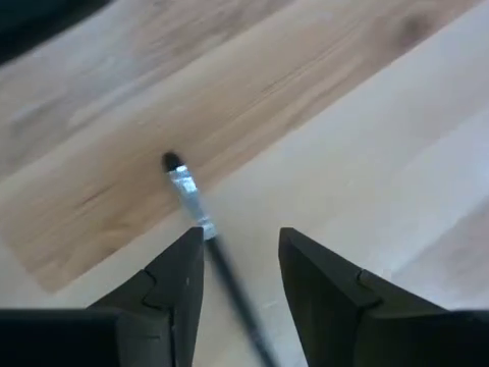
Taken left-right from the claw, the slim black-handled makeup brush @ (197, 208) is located 1.7 cm to the left.
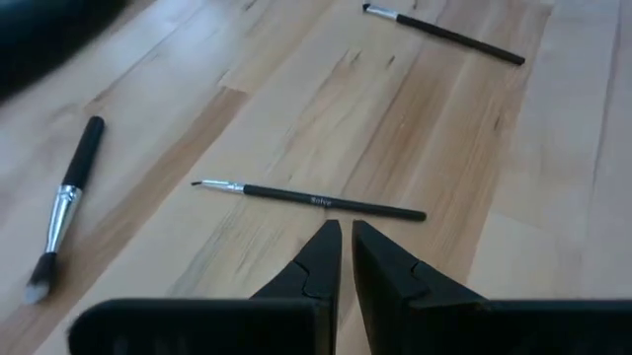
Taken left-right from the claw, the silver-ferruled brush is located 17.3 cm to the left.
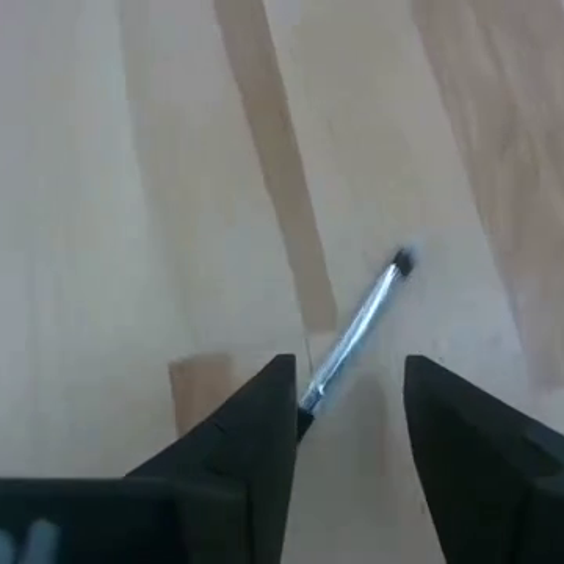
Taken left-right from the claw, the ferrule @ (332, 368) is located 0.3 cm to the left.
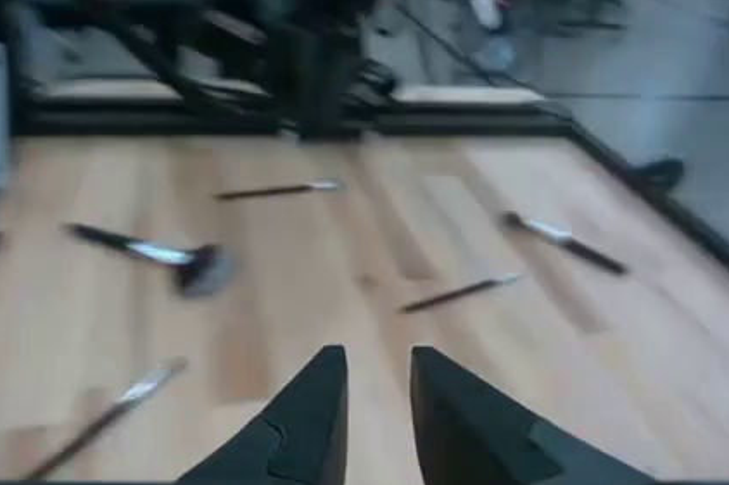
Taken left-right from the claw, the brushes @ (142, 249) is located 17.3 cm to the left.
